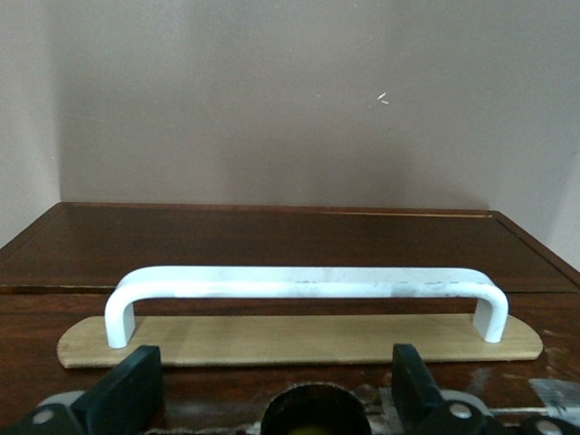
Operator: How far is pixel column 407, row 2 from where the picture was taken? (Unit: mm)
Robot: 263 millimeters
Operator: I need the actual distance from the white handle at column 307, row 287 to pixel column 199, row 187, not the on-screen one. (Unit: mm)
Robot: 176 millimeters
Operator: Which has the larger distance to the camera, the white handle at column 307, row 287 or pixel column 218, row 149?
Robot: pixel column 218, row 149
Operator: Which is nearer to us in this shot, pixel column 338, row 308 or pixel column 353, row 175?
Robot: pixel column 338, row 308
